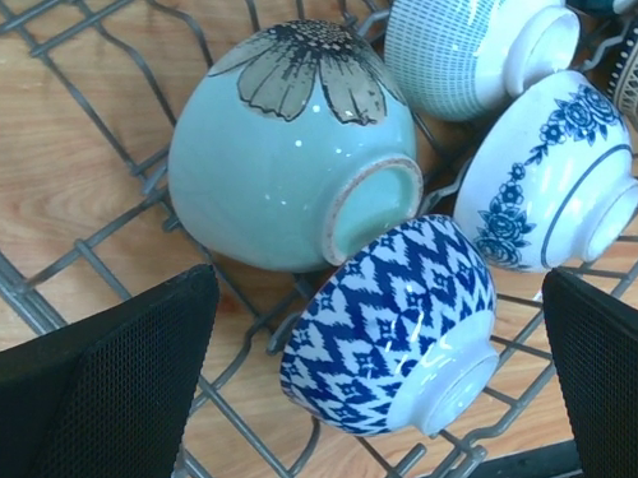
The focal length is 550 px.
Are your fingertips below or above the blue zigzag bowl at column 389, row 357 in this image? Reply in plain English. The fingertips appear above the blue zigzag bowl at column 389, row 357 in the image.
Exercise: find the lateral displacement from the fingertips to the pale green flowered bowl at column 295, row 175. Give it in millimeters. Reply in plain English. The left/right displacement of the pale green flowered bowl at column 295, row 175 relative to the tool tip is 31 mm to the left.
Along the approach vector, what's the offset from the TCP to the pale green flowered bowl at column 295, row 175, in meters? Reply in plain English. For the fingertips to be even with the pale green flowered bowl at column 295, row 175, the arm must advance 0.059 m.
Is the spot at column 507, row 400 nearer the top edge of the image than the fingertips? No.
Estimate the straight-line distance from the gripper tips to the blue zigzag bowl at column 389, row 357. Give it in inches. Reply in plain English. The blue zigzag bowl at column 389, row 357 lies roughly 3.1 in from the fingertips.
